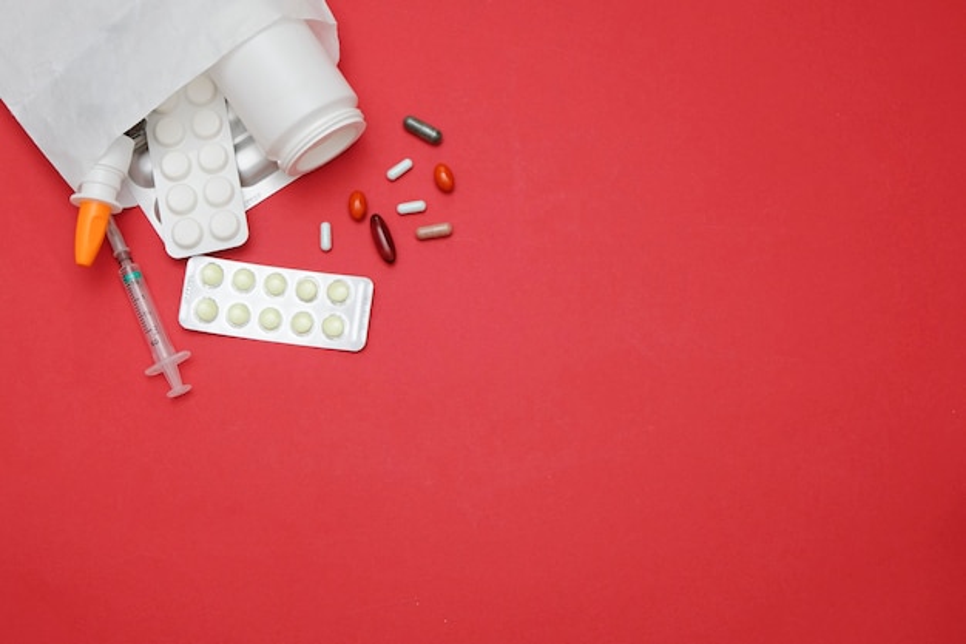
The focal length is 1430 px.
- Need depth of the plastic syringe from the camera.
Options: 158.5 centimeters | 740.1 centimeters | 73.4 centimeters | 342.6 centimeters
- 73.4 centimeters
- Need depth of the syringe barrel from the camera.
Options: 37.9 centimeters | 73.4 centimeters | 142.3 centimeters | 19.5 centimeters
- 73.4 centimeters
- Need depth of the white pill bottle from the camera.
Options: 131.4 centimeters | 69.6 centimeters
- 69.6 centimeters
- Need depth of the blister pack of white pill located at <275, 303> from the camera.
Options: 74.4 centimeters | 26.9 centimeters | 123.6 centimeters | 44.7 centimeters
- 74.4 centimeters
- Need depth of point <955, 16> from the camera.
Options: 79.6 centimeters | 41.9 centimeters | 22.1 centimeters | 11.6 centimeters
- 79.6 centimeters
